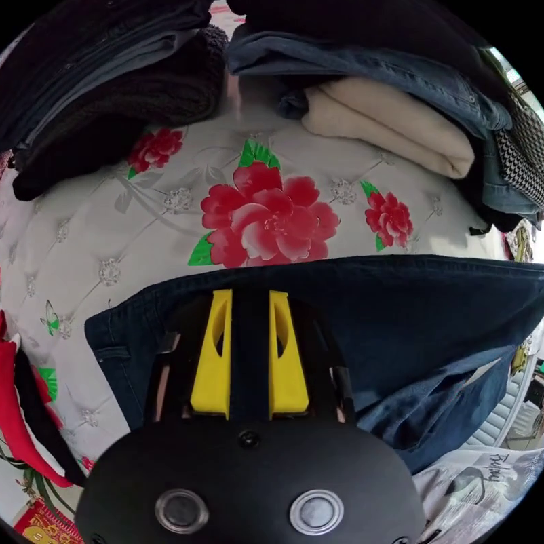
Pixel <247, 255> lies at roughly 0.173 m from the camera.
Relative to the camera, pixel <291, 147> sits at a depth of 0.190 m.
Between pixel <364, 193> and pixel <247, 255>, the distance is 0.151 m.
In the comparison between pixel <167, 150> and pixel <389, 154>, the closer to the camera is pixel <167, 150>.
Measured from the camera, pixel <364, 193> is 0.197 m away.
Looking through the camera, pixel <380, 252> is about 0.195 m away.
